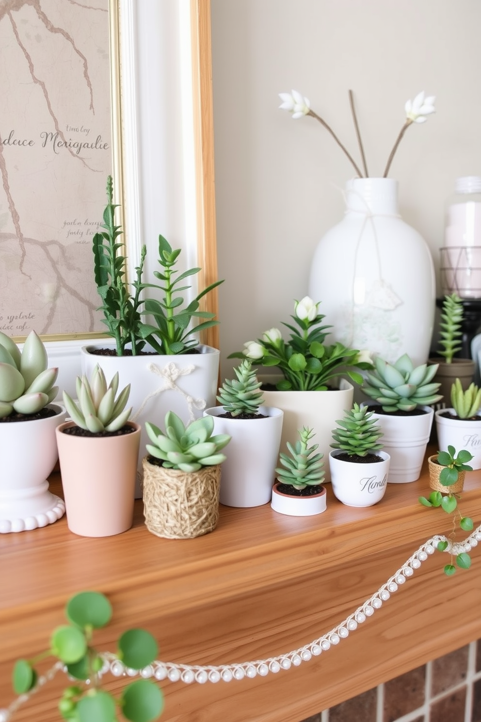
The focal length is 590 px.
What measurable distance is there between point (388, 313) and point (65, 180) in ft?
1.33

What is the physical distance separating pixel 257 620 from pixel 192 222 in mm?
437

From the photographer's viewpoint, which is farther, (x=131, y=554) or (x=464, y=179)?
(x=464, y=179)

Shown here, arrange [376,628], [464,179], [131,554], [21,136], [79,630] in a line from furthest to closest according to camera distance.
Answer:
[464,179]
[376,628]
[21,136]
[131,554]
[79,630]

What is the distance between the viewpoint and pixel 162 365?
0.56 metres

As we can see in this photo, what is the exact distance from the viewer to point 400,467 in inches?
25.2

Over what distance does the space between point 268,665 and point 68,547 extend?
8.7 inches

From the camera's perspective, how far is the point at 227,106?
0.74 metres

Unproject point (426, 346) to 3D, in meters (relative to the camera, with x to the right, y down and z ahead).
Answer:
(0.24, -0.02, 0.77)

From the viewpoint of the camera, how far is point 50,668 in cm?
49

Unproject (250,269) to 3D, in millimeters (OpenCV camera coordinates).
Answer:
(13, -122, 781)

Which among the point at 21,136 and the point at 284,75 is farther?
the point at 284,75

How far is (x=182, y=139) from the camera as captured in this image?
0.67 metres

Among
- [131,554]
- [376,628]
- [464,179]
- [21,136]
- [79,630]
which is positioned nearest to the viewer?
[79,630]

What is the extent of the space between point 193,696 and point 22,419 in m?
0.32

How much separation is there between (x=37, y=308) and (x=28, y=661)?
36 cm

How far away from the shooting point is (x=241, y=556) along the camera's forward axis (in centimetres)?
47

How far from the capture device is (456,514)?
60 cm

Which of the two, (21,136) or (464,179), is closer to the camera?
(21,136)

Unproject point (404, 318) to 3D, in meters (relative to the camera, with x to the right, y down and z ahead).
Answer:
(0.20, -0.05, 0.73)

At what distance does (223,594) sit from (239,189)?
19.7 inches

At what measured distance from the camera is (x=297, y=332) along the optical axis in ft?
2.22

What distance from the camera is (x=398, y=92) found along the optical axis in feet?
2.89
